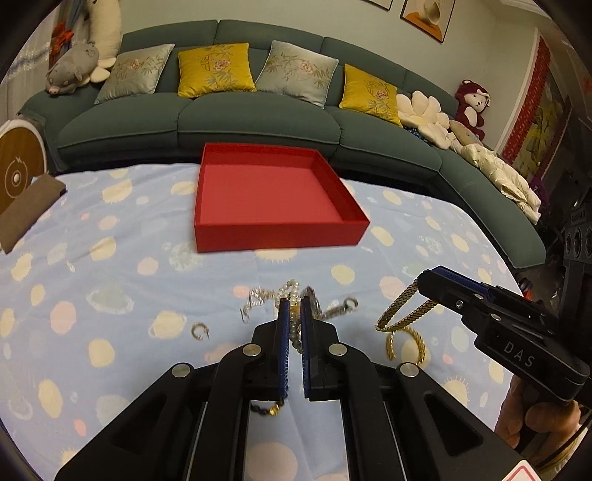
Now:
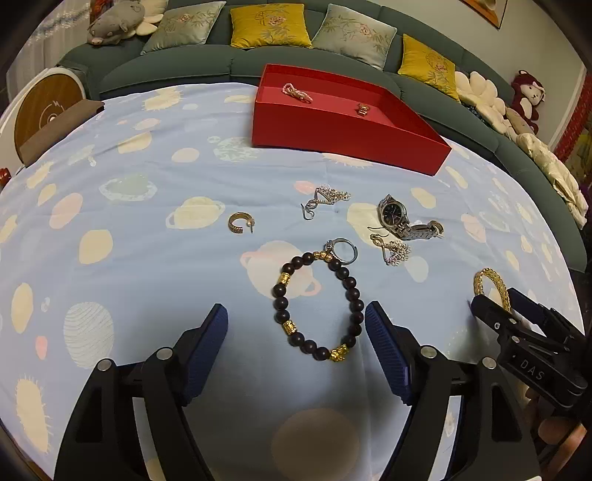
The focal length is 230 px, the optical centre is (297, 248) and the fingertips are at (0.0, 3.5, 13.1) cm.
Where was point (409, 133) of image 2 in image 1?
[325, 223]
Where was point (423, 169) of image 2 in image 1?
[346, 242]
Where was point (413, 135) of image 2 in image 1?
[329, 223]
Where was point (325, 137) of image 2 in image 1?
[254, 240]
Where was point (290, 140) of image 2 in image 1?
[227, 246]
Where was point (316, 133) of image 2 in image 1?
[247, 237]
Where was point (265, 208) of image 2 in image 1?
[214, 316]
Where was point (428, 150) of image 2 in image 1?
[346, 229]
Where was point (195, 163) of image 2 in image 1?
[156, 276]
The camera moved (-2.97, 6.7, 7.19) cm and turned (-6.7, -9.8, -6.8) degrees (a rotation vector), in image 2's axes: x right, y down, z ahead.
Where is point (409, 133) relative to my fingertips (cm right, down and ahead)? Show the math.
Match in image 1: (325, 223)
Lens distortion: too large to triangulate
Estimated depth ≈ 20.7 cm
Right of the camera ≈ 12.2 cm
Down from the camera ≈ -12.6 cm
From the fingertips = (right, down, depth) − fingertips = (12.2, -12.6, 20.7) − (0.0, 3.5, 13.1) = (12.2, -16.1, 7.6) cm
Between the fingers? no
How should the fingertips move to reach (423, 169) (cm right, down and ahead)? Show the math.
Match in image 1: (346, 242)
Lens distortion: too large to triangulate
Estimated depth ≈ 25.1 cm
Right of the camera ≈ 16.3 cm
Down from the camera ≈ -10.2 cm
From the fingertips = (right, down, depth) − fingertips = (16.3, -10.2, 25.1) − (0.0, 3.5, 13.1) = (16.3, -13.7, 12.0) cm
Between the fingers? no
